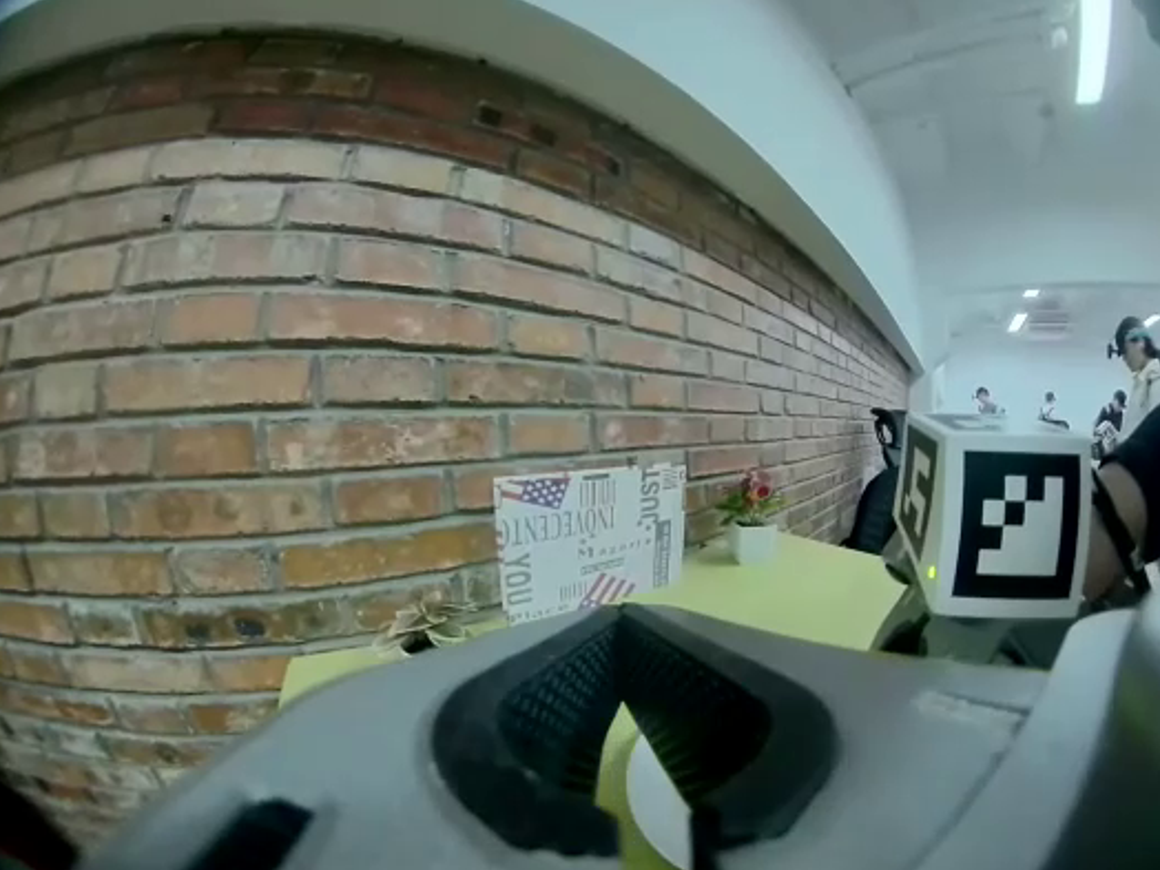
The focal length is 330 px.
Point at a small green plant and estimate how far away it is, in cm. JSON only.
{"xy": [755, 501], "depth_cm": 49.5}
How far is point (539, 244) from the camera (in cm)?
37.1
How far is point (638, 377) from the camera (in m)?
0.476
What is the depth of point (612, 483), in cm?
39.6
